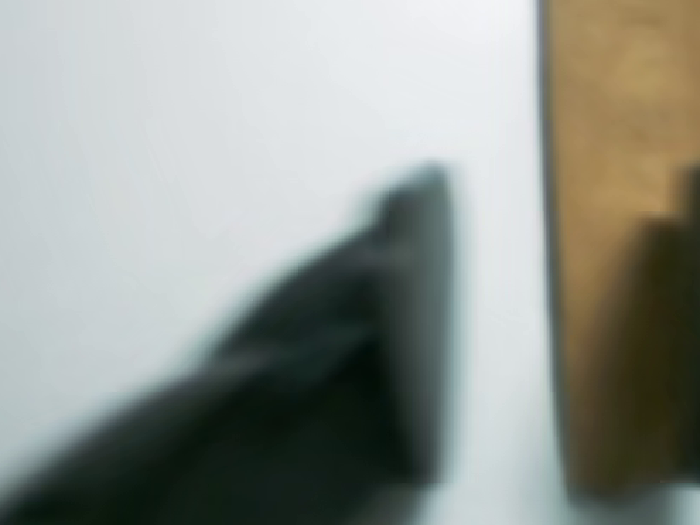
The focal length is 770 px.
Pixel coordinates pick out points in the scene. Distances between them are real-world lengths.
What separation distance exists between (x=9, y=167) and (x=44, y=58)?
0.015 metres

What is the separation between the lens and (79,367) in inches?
4.85

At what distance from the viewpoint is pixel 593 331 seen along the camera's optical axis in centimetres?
11.1

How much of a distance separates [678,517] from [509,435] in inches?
1.24

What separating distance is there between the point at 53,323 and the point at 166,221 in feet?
0.068

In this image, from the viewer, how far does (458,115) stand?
11.4cm

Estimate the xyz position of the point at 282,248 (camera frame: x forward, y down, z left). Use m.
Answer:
(0.119, -0.002, 0.009)

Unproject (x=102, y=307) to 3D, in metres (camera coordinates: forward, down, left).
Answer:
(0.122, 0.006, 0.033)

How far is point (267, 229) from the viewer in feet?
0.390

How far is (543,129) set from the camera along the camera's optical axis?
4.30 inches

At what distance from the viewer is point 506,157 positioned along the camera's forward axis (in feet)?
0.367

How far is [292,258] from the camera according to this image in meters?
0.119

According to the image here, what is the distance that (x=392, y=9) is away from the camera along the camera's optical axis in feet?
0.375

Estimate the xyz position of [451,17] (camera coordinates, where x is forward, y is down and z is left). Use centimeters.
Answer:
(11.3, -3.6, -1.5)

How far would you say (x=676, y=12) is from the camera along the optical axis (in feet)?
0.341

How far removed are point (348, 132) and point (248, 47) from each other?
0.058 ft

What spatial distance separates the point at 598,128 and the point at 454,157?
22 millimetres

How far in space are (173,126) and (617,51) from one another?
63 mm
